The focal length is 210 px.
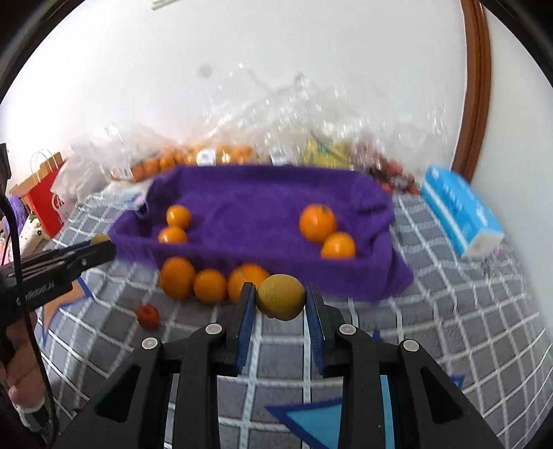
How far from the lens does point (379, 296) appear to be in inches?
7.25

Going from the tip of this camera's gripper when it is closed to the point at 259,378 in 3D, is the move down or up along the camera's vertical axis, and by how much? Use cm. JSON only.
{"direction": "down", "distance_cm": 7.5}

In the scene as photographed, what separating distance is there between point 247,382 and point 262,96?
0.47m

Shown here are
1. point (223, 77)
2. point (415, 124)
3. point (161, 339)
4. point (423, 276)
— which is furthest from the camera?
point (223, 77)

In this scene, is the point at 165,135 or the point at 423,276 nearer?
the point at 423,276

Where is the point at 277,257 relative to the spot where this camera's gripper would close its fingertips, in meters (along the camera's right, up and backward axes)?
(-0.004, 0.017, -0.062)

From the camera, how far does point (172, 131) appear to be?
0.47 m

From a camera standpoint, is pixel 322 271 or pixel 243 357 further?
pixel 322 271

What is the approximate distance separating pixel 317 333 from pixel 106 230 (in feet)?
1.25

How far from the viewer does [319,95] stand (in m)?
0.31

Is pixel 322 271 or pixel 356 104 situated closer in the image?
pixel 322 271

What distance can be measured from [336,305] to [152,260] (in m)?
0.21

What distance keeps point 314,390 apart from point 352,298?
94 millimetres

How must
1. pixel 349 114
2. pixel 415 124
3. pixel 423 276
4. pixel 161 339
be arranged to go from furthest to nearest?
pixel 415 124 > pixel 349 114 > pixel 423 276 > pixel 161 339

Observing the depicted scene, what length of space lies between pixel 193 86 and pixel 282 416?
601mm

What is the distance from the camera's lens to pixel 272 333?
169mm

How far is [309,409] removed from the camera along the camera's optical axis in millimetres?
115

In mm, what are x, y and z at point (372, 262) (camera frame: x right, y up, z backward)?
(84, -25, -182)

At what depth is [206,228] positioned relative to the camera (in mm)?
271

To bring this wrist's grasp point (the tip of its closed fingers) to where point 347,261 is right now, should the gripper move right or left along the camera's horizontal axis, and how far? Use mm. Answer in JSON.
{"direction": "right", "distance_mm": 59}

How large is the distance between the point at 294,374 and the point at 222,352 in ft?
0.34

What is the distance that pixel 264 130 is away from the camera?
401 millimetres

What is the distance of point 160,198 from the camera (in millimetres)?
302

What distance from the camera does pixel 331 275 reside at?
0.619 ft

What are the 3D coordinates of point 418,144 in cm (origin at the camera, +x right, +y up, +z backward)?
(29.4, 19.4, -35.6)

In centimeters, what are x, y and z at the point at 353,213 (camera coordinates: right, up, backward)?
(10.3, 3.1, -28.9)

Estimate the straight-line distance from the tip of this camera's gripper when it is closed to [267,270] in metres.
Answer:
0.07
